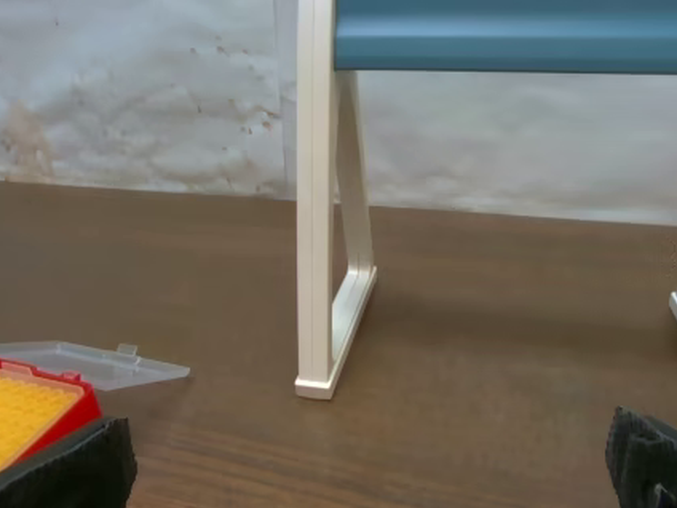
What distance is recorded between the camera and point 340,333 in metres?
0.407

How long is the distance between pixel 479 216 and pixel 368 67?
0.348 meters

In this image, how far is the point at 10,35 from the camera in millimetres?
700

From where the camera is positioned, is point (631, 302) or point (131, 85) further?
point (131, 85)

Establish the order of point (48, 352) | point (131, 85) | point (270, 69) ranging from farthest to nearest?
1. point (131, 85)
2. point (270, 69)
3. point (48, 352)

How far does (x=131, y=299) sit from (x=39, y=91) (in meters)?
0.405

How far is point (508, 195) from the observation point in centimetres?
60.9

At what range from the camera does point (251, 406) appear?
36.2 cm

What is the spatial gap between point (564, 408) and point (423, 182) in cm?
35.0

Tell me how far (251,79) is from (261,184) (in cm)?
13.1

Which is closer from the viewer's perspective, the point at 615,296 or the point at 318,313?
the point at 318,313

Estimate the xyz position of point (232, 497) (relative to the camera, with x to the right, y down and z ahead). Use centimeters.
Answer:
(-6.0, 13.9, 29.9)

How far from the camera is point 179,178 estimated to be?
71.9 cm

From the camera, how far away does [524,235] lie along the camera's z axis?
22.38 inches

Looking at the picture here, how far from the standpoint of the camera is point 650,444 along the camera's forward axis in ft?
0.280

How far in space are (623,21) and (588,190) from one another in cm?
34.6

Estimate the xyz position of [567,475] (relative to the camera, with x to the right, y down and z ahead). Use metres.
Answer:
(0.134, 0.129, 0.295)

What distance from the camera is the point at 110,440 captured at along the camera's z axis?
0.095 metres

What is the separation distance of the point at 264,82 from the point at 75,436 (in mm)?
594

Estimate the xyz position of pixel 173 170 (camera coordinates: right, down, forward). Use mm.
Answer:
(-220, -112, 717)

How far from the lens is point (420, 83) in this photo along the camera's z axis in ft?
1.921

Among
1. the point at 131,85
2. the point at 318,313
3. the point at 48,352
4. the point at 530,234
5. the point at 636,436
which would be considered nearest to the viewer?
the point at 636,436

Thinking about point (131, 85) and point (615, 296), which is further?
point (131, 85)
